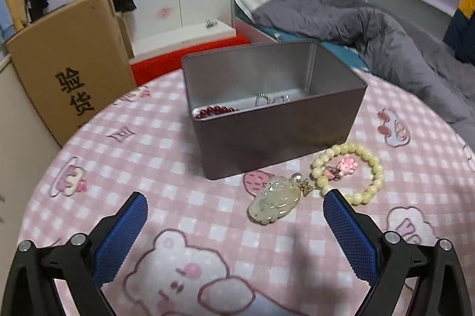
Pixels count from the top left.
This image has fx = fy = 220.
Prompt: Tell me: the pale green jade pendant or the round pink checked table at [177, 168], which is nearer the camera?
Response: The pale green jade pendant.

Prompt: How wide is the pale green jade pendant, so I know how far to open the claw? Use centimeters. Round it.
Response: Approx. 3 cm.

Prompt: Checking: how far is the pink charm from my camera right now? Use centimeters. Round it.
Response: Approx. 18 cm.

